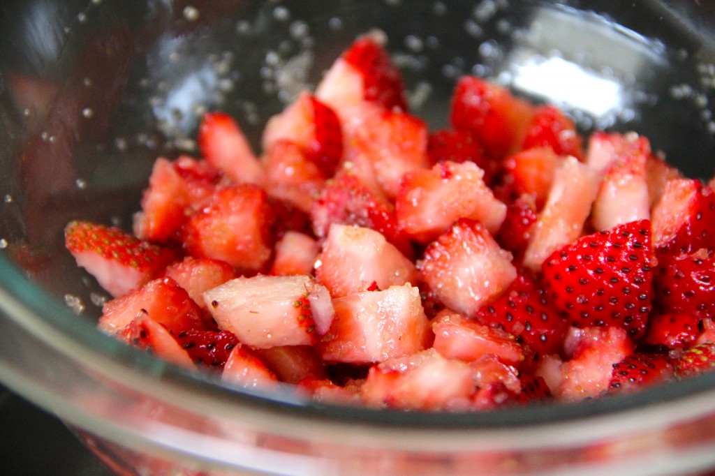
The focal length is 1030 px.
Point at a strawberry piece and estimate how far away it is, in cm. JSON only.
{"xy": [271, 309], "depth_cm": 19.3}
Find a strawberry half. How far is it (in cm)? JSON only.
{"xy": [604, 278], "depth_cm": 20.0}
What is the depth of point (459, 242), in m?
0.213
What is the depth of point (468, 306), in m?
0.210
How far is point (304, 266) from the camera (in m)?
0.220
